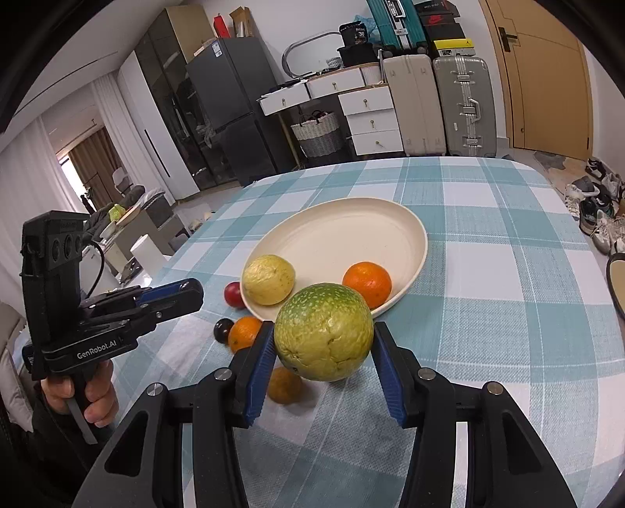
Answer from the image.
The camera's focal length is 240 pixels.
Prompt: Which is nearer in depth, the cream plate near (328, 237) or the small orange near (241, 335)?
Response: Closer: the small orange

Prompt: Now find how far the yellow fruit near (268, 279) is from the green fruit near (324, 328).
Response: Close to 12.4 cm.

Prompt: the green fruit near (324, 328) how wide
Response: roughly 4.5 cm

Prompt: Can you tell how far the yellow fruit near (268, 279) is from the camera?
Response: Approximately 20.8 cm.

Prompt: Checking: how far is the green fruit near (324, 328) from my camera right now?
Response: I'd say 9.6 cm.

